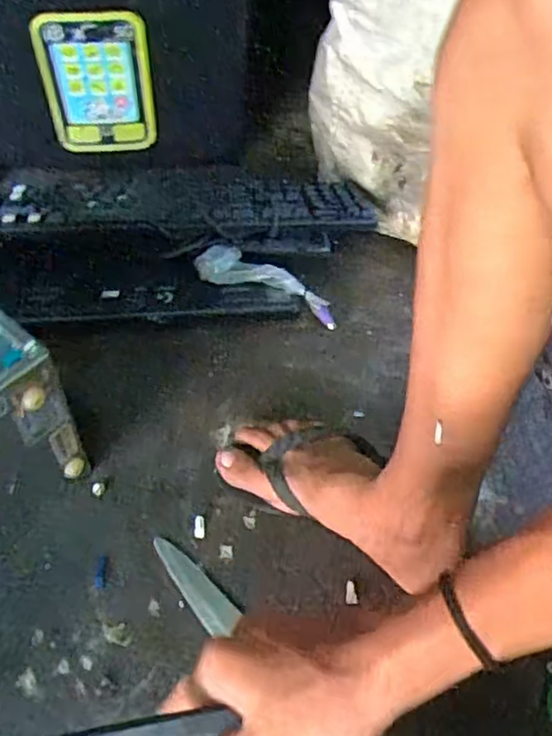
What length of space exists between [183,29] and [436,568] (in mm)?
678

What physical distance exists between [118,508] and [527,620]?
1.436 ft

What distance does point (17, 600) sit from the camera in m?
0.584

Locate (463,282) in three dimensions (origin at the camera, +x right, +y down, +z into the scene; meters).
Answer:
(0.115, -0.052, 0.400)

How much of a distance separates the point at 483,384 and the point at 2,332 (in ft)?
1.165

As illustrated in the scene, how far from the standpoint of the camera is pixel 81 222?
75.6 cm

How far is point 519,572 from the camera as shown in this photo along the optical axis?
27.3 cm

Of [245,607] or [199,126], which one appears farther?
[199,126]

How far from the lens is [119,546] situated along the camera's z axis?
2.014ft

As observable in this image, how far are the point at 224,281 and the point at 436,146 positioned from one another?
0.406 meters

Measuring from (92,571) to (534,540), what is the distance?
0.440 meters

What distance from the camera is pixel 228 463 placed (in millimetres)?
639

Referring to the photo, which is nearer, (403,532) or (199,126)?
(403,532)

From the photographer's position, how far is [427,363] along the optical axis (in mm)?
459

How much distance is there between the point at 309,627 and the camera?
579 mm

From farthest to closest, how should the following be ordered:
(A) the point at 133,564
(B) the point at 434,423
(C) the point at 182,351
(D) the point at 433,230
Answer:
(C) the point at 182,351 > (A) the point at 133,564 > (B) the point at 434,423 > (D) the point at 433,230

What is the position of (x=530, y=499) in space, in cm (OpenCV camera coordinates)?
(25.1, 12.9, 64.6)

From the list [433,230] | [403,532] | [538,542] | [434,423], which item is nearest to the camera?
[538,542]

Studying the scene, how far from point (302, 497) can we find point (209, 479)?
10.7 cm

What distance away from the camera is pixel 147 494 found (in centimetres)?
64.4

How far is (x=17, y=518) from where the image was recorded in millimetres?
609

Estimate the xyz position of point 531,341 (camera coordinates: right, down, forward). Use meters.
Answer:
(0.157, -0.016, 0.401)

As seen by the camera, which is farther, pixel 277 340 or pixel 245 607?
pixel 277 340
